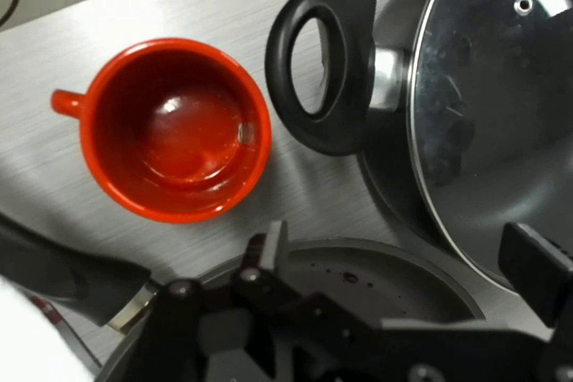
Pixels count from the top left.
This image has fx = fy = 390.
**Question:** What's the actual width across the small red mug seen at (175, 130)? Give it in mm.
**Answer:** 91 millimeters.

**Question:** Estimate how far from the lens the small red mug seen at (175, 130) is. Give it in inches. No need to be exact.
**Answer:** 10 inches.

